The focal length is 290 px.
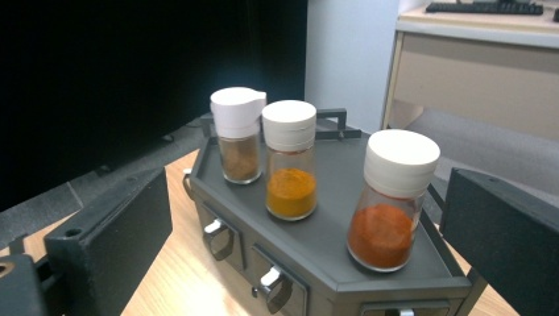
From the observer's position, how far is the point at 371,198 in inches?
10.65

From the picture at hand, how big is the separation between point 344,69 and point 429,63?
1.585 ft

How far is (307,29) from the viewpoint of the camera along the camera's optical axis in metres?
1.806

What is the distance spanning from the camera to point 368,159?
0.258 metres

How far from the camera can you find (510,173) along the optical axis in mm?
1619

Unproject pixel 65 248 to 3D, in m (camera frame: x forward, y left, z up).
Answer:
(0.058, 0.043, -0.018)

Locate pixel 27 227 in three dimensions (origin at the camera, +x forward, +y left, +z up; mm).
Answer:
(1441, 1273, -348)

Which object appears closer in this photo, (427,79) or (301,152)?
(301,152)

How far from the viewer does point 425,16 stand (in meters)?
1.365

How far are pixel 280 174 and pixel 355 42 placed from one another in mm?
1518

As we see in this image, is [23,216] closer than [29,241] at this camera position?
No

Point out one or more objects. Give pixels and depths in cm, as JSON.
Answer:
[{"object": "red jar", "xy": [390, 200], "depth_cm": 25.8}]

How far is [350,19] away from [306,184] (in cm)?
151.0

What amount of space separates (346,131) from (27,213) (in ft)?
5.861

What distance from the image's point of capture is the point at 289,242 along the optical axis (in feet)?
1.116

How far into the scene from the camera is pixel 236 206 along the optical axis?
0.394 m

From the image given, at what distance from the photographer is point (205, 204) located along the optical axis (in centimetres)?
40.8

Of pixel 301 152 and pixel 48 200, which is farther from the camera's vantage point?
pixel 48 200
